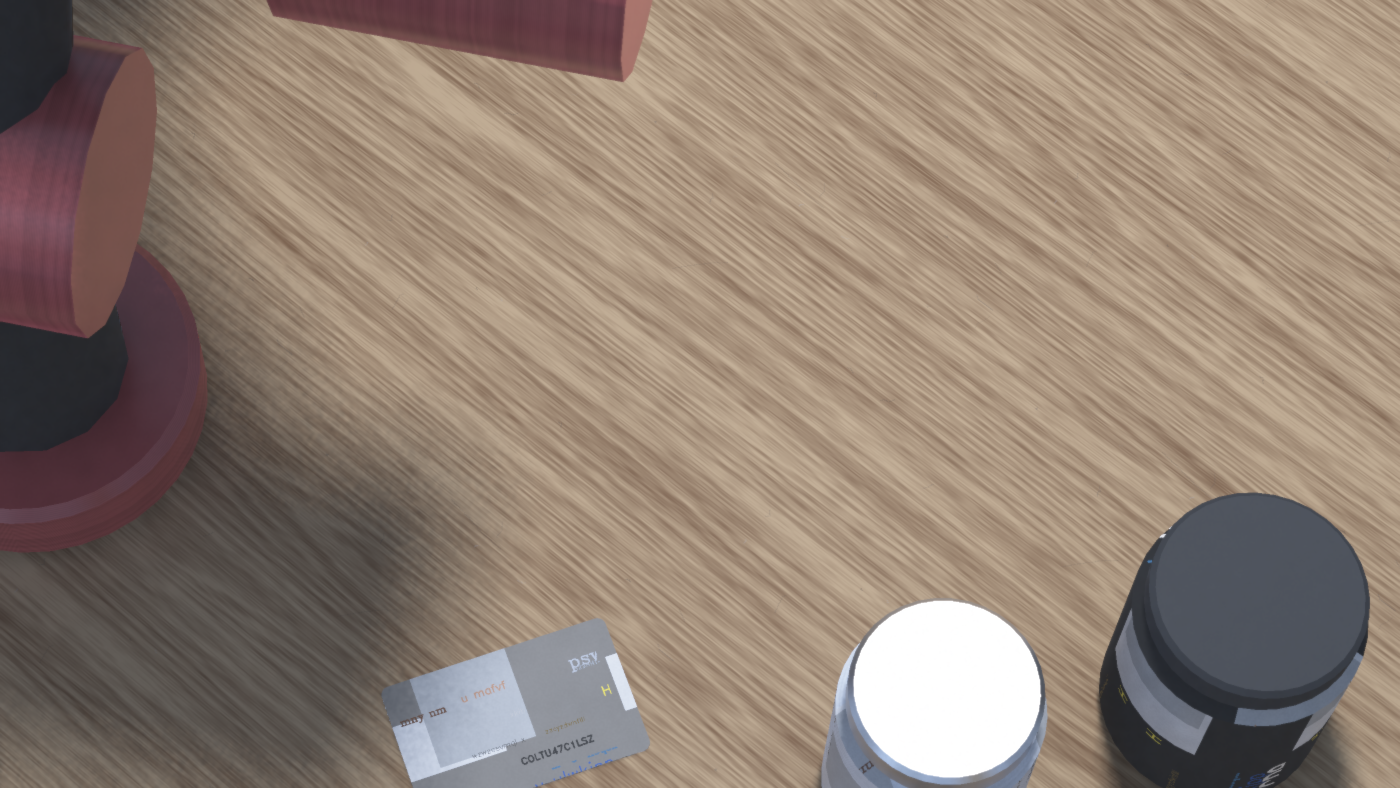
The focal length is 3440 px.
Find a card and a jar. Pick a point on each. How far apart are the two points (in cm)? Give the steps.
Card: pixel (518, 714), depth ≈ 124.6 cm
Jar: pixel (1235, 644), depth ≈ 115.3 cm
Offset across the image ≈ 24.7 cm
Depth offset = 124.6 - 115.3 = 9.3 cm
Total distance = √(offset across the image² + depth offset²) = √(24.7² + 9.3²) = 26.4 cm
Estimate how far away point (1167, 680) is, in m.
1.17
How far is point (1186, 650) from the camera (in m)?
1.15
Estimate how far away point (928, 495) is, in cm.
128.9
